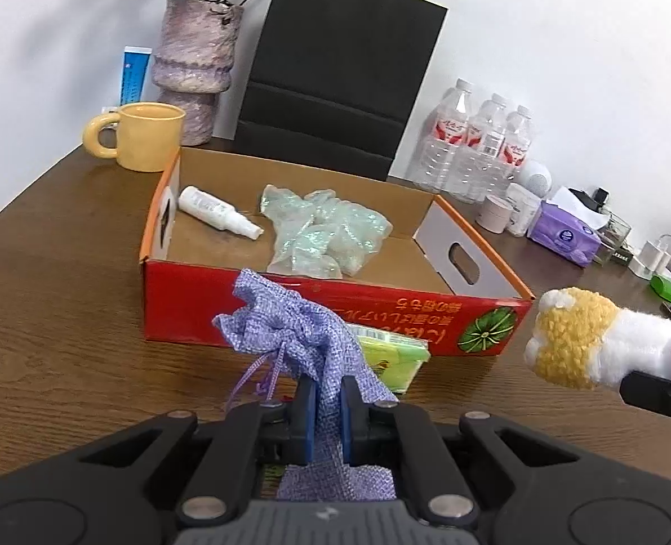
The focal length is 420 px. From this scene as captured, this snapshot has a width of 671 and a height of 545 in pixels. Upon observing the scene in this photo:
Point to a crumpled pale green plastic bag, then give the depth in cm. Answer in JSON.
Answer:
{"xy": [324, 233], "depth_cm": 39.8}

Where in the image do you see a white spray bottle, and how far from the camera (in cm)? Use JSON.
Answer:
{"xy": [217, 204], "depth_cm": 42.7}

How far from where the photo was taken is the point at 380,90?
1.956 feet

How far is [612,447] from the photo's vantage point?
323mm

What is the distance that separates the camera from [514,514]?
54 millimetres

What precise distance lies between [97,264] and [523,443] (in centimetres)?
36.5

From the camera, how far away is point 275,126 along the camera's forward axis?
2.023 feet

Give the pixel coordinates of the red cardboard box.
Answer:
[332, 305]

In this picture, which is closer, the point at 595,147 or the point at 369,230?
the point at 369,230

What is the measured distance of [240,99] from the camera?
698 mm

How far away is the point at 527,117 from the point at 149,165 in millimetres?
681

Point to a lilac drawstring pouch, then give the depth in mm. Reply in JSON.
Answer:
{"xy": [302, 339], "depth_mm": 150}

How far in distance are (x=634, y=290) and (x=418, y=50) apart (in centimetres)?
65.0

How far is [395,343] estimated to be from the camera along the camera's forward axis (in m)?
0.285

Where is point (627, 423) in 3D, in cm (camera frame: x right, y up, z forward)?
(32.3, -16.4, 36.0)

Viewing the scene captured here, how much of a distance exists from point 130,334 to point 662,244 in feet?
4.215

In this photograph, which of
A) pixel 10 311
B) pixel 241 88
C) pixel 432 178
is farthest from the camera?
pixel 432 178

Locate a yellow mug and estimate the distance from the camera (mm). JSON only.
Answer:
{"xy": [144, 136], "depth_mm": 489}

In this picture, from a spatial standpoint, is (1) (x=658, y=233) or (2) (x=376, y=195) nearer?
(2) (x=376, y=195)

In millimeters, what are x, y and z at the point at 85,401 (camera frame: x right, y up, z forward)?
(-159, -82, 226)

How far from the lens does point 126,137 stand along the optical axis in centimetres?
48.7

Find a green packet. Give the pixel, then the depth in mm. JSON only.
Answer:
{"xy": [391, 357], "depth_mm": 287}

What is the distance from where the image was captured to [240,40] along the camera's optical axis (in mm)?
638
